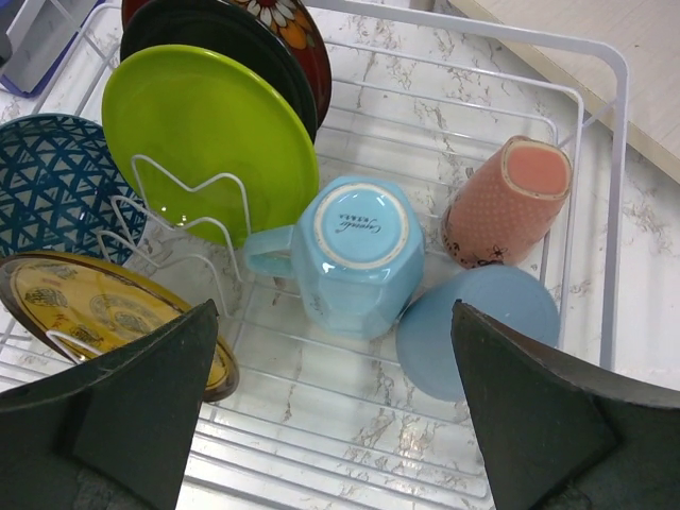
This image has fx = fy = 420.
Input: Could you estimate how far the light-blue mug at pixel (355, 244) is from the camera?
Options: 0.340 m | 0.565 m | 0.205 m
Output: 0.205 m
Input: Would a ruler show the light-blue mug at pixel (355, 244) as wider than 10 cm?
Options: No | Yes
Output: No
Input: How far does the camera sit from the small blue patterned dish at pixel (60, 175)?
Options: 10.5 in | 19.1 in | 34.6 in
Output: 10.5 in
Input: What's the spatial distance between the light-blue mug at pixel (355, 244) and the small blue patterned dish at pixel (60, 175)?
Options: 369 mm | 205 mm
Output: 205 mm
